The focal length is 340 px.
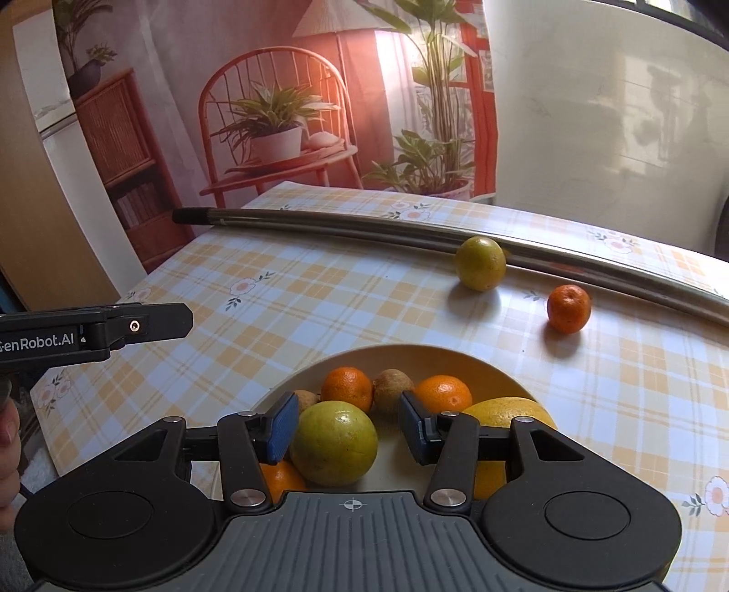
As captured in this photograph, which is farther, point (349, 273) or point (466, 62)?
point (466, 62)

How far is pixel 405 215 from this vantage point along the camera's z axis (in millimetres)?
431

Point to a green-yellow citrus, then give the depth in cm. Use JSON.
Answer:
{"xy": [335, 444], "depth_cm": 15.5}

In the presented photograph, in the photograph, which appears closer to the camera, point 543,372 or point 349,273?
point 543,372

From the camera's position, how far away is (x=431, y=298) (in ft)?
0.987

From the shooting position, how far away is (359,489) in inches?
7.17

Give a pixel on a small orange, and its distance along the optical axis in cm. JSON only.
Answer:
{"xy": [569, 308], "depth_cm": 22.4}

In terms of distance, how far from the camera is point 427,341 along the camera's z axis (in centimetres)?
26.4

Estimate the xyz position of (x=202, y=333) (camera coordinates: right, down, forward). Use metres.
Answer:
(-0.150, 0.014, 0.321)

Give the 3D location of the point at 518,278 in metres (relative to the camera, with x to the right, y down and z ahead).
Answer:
(0.162, -0.040, 0.300)

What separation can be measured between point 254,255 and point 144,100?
0.697 m

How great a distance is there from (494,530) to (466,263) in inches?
10.32

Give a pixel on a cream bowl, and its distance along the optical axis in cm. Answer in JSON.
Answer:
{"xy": [496, 373], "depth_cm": 19.6}

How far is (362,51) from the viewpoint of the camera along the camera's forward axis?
719 mm

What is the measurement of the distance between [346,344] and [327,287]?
8.3 cm

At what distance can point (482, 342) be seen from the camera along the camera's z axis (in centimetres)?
25.3

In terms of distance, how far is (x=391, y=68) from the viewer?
767 millimetres

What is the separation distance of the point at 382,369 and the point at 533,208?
52.77 inches

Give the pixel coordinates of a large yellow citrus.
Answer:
(506,412)

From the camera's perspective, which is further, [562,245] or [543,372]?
[562,245]

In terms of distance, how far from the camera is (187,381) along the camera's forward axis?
274mm
